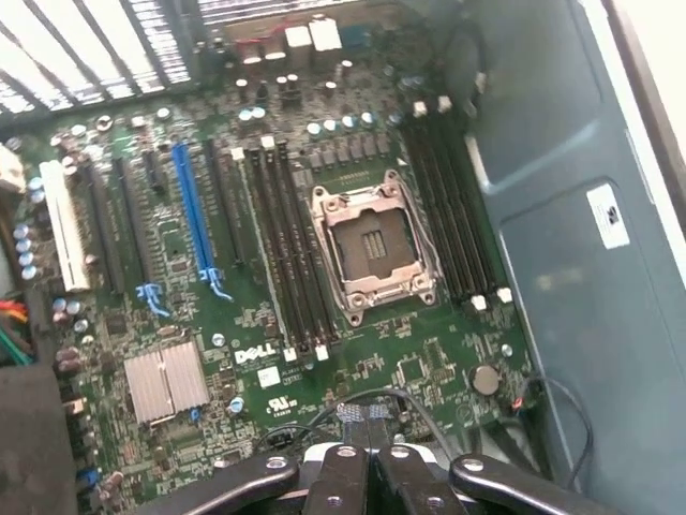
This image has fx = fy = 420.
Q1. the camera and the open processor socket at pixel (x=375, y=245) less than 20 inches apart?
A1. Yes.

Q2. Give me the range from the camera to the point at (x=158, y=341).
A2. 10.9 inches from the camera.

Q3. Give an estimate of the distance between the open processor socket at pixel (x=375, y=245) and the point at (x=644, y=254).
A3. Estimated: 6.3 inches.

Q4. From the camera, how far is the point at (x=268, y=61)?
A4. Estimated at 11.8 inches.

